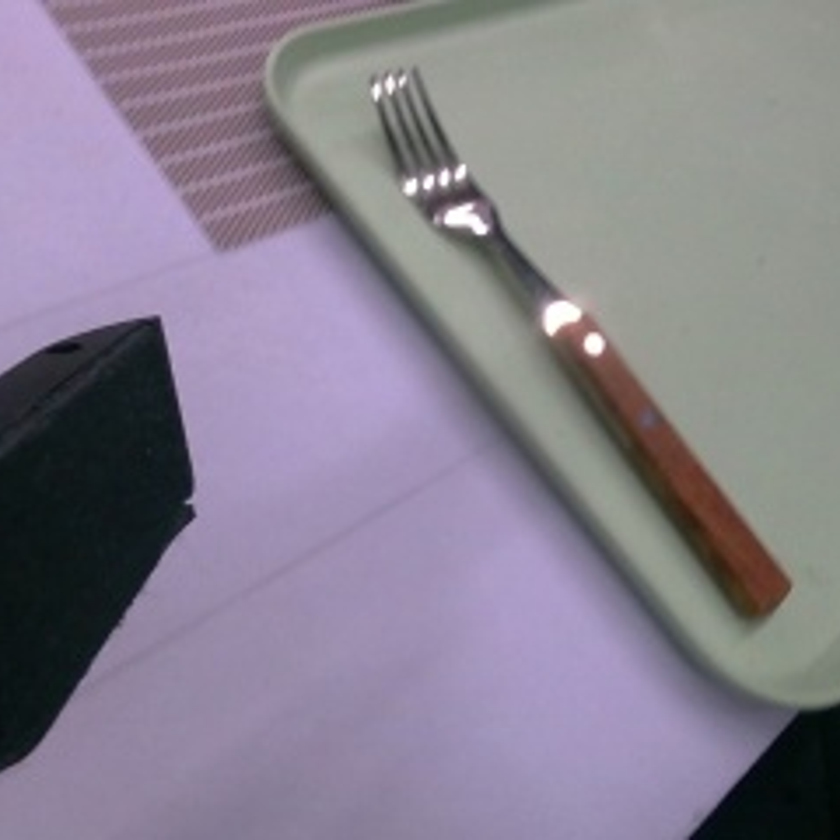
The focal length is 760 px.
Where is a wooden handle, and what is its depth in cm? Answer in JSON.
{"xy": [750, 579], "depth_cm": 20.6}
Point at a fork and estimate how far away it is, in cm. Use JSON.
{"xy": [439, 183], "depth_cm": 25.4}
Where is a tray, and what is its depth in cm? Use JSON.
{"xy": [792, 176], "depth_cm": 31.2}
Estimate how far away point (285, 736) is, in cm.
16.4
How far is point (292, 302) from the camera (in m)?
0.22
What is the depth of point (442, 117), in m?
0.27
